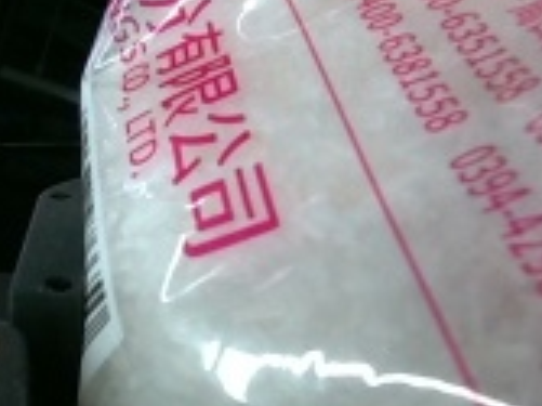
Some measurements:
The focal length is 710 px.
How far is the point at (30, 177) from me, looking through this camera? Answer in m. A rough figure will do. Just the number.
1.83
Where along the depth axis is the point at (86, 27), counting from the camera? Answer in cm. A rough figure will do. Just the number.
176
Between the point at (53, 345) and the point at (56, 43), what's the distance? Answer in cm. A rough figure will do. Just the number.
179
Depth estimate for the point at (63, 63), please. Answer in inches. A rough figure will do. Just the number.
69
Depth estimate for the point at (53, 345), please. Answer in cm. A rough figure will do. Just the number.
8
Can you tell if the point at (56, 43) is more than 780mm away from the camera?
yep
